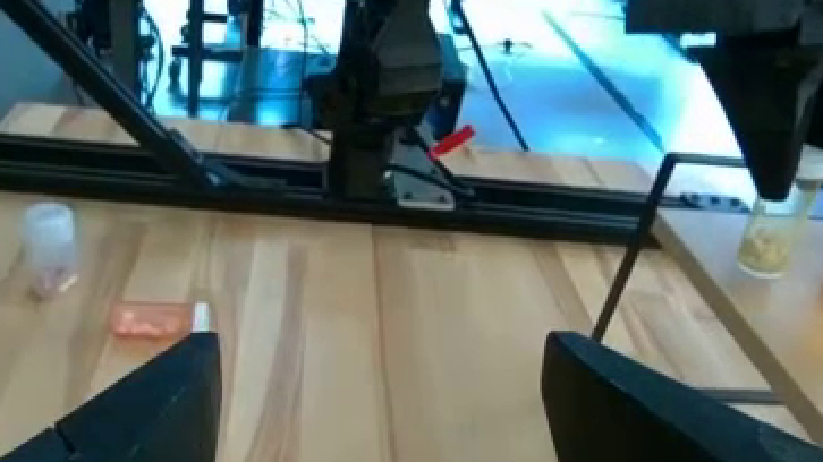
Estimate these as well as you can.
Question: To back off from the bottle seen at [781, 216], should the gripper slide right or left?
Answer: left

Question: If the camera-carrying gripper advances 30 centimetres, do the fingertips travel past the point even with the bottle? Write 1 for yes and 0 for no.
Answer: 1

